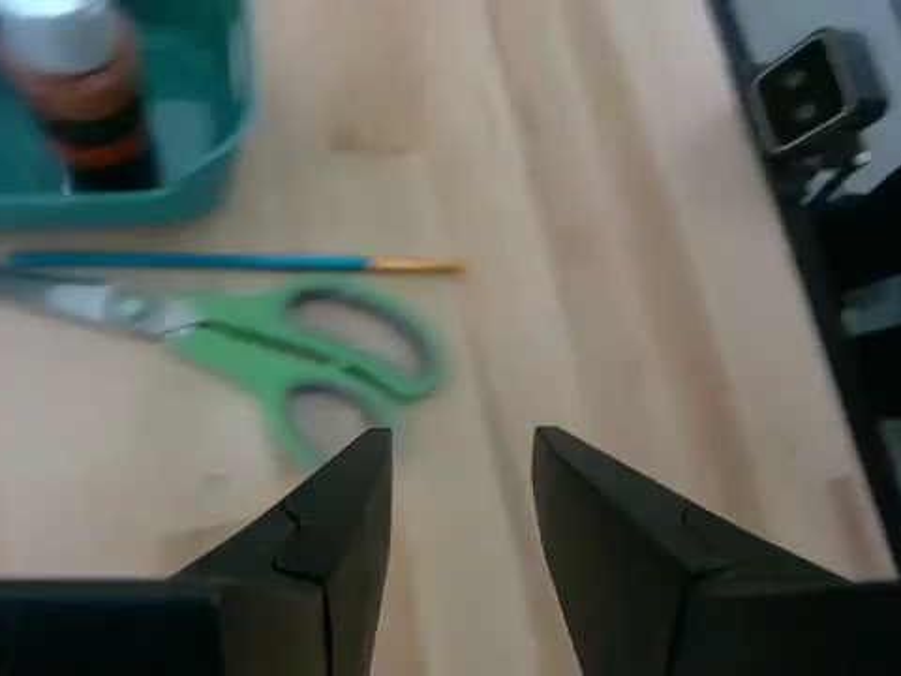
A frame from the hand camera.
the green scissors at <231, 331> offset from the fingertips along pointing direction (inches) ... 5
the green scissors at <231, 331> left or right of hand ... left
